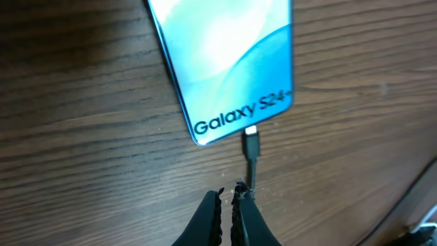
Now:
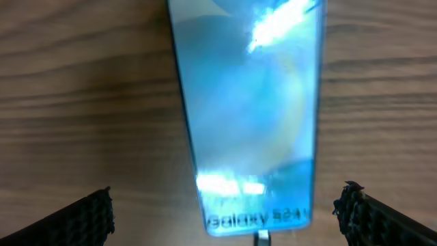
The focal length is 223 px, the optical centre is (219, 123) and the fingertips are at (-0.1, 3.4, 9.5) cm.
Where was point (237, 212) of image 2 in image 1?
[225, 112]
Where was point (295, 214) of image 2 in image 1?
[279, 96]
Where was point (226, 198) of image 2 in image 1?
[210, 96]
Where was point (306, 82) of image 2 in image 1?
out of view
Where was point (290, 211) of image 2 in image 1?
[275, 95]
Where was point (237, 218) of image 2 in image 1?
[225, 116]
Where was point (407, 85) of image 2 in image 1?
out of view
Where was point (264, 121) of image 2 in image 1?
out of view
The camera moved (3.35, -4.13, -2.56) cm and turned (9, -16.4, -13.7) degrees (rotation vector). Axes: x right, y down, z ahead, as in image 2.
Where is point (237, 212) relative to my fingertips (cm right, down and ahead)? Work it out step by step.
In image 1: (225, 112)
Lens distortion: small
With the camera's turn undone = (225, 112) rotated by (-9, 16.4, 13.7) degrees = (289, 157)
Disparity in y = 157 - 212 = -55 px
Pixels from centre = 157 - 123 = 34 px
Depth = (focal length * move down - pixels from centre * move ahead) / disparity = (223 * (-4.13) - 34 * (-2.56)) / (-55) = (-920.99 - (-87.04)) / (-55) = -833.95 / (-55) = 15.2 cm
Right of the camera = (x - centre x) * depth / focal length = (237 - 219) * 15.2 / 223 = 1.2 cm
Down from the camera = (y - centre y) * depth / focal length = (212 - 123) * 15.2 / 223 = 6.1 cm
From the fingertips = (right, down, depth) - fingertips = (1.2, 6.1, 15.2) - (-0.1, 3.4, 9.5) = (1.3, 2.7, 5.7) cm
Between the fingers? no
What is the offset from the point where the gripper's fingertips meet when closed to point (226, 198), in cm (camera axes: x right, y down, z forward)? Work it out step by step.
In image 1: (210, 96)
Lens distortion: small
With the camera's turn undone = (210, 96) rotated by (-9, 16.4, 13.7) degrees = (277, 137)
Disparity in y = 137 - 198 = -61 px
Pixels from centre = 137 - 123 = 14 px
Depth = (focal length * move down - pixels from centre * move ahead) / disparity = (223 * (-4.13) - 14 * (-2.56)) / (-61) = (-920.99 - (-35.84)) / (-61) = -885.15 / (-61) = 14.5 cm
Right of the camera = (x - centre x) * depth / focal length = (226 - 219) * 14.5 / 223 = 0.5 cm
Down from the camera = (y - centre y) * depth / focal length = (198 - 123) * 14.5 / 223 = 4.9 cm
From the fingertips = (right, down, depth) - fingertips = (0.5, 4.9, 14.5) - (-0.1, 3.4, 9.5) = (0.6, 1.5, 5.0) cm
Between the fingers? no
